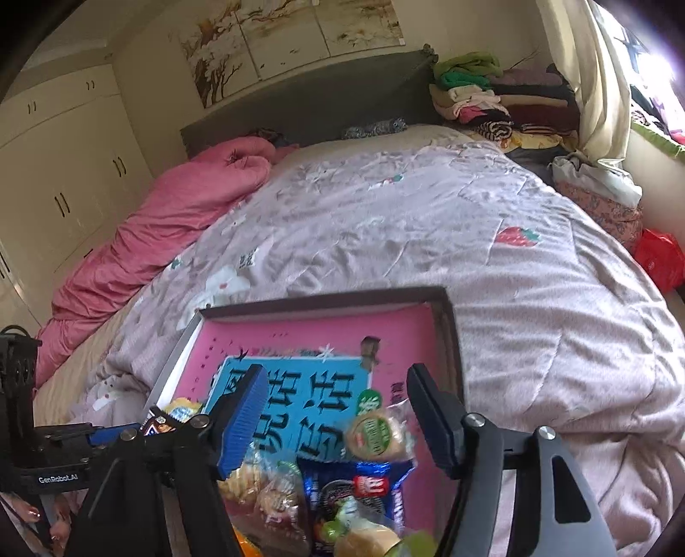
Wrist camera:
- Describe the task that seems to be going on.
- The gripper seems to be picking up or placing packaged snacks in an open box on a bed.
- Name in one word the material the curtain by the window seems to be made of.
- Fabric
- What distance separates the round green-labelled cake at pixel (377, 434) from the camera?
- 15.1 centimetres
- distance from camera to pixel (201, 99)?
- 163.1 centimetres
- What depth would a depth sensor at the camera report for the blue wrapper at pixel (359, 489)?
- 12.1 centimetres
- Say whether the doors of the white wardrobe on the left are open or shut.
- The wardrobe doors are shut.
